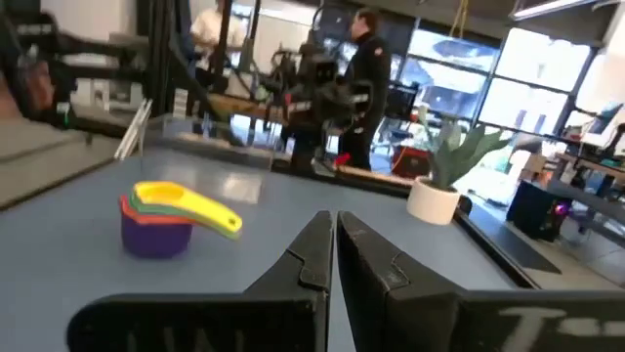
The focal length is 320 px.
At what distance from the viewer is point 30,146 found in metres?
0.549

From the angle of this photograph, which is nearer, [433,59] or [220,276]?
[220,276]

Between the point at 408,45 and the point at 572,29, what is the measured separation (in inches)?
85.81

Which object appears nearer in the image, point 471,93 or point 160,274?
point 160,274

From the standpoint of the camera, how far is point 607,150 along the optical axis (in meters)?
3.365

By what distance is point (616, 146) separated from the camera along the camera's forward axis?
3307mm

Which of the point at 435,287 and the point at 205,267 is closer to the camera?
the point at 435,287

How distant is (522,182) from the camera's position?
140.73 inches

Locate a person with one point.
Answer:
(366, 78)

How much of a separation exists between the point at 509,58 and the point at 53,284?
5305 mm

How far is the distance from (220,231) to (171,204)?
0.201 ft

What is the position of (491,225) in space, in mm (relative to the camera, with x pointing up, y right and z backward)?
(-498, 1892, -3281)

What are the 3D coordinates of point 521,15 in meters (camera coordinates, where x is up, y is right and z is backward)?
(2.191, 2.882, -4.265)

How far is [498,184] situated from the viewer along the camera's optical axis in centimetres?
431.4

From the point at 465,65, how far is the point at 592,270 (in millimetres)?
2884

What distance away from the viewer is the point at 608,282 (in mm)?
2588

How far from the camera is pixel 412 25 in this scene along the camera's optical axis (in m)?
4.408

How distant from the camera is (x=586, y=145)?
11.677 feet
